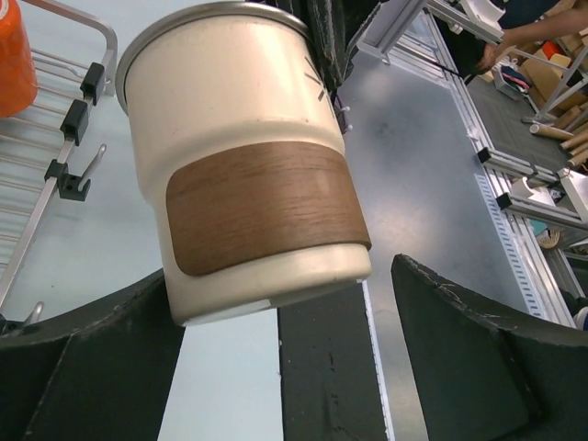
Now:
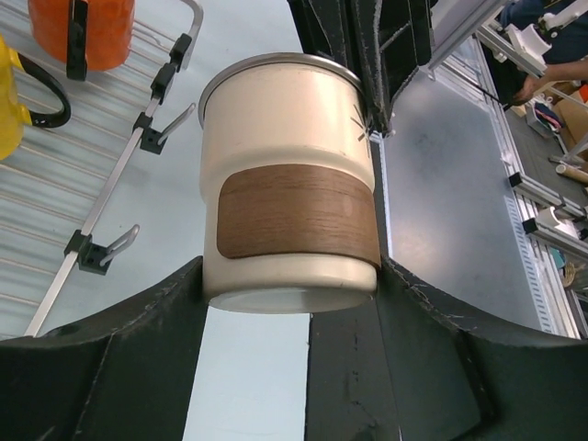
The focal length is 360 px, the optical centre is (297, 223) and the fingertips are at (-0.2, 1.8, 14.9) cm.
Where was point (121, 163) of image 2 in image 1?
[35, 219]
